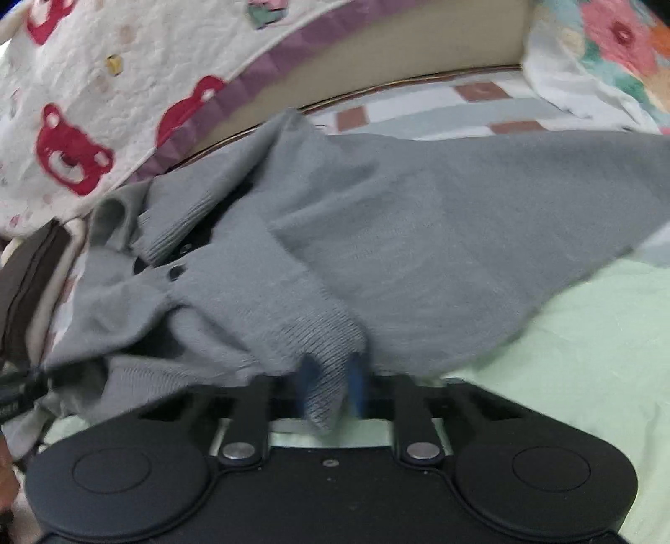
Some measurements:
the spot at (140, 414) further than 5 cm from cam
Yes.
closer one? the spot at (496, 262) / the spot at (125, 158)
The spot at (496, 262).
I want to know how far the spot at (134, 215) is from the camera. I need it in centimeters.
37.9 cm.
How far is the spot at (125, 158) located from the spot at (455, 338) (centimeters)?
65.8 cm.
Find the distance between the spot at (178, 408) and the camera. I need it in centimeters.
7.5 cm.
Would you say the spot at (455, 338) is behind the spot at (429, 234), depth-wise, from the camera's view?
No.
